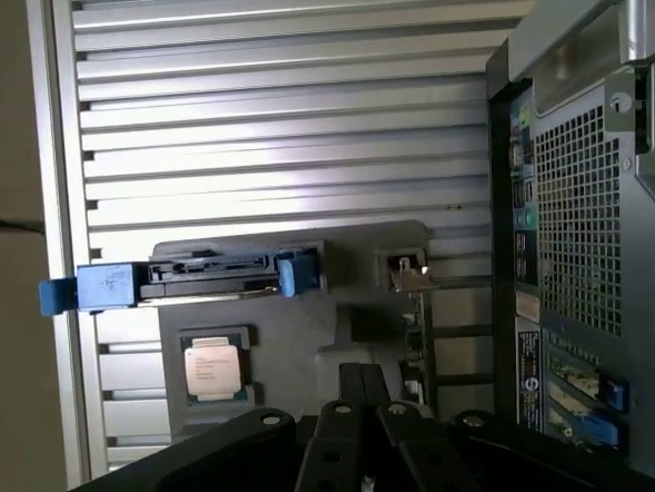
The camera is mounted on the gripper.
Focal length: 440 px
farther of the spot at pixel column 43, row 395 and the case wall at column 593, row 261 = the spot at pixel column 43, row 395
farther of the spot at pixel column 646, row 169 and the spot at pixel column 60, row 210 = the spot at pixel column 60, row 210
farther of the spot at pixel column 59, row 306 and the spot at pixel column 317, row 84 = the spot at pixel column 317, row 84
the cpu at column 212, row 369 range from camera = 32.2 cm
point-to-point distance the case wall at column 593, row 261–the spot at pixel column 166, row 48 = 32.8 cm
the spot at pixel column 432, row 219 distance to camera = 33.6 cm
